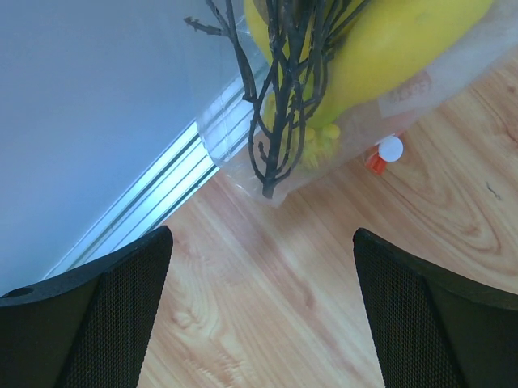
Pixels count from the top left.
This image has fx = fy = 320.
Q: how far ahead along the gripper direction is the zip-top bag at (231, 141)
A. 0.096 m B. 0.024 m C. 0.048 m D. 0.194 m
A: A.
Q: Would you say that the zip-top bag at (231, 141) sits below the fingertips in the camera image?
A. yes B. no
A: B.
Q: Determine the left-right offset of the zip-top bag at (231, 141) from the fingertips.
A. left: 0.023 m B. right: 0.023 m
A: A.
